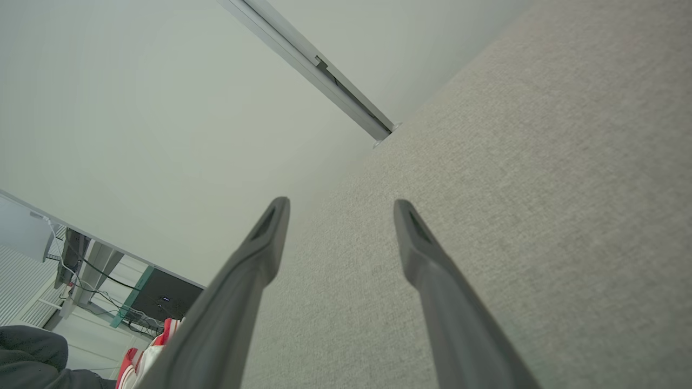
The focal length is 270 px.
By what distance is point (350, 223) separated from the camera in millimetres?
322

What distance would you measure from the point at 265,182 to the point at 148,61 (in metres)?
0.413

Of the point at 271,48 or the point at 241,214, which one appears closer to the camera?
the point at 271,48

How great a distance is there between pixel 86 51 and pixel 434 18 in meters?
0.818

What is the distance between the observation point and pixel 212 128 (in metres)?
0.711

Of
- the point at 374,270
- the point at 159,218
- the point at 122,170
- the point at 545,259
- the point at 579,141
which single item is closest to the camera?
the point at 545,259

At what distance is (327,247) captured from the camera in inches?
12.83

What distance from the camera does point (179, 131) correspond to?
718 millimetres

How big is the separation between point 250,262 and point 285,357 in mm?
244

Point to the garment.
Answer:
[148,357]

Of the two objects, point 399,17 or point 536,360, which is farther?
point 399,17

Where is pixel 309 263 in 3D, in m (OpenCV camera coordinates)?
(-0.045, 0.093, 0.340)

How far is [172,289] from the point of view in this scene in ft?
6.526

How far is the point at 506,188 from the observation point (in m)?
0.185

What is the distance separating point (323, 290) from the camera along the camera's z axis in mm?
281

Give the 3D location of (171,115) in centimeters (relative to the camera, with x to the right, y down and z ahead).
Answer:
(-46.2, -20.2, 69.4)

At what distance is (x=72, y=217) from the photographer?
0.920 m
